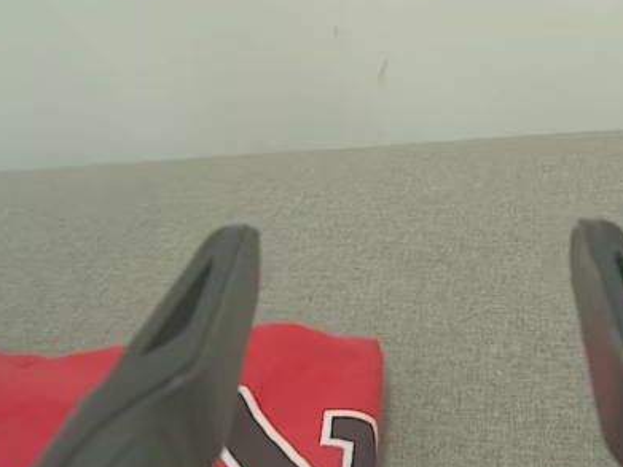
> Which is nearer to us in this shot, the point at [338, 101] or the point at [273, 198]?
point at [273, 198]
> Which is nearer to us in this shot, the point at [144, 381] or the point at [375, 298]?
point at [144, 381]
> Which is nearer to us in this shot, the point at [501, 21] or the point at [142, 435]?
point at [142, 435]
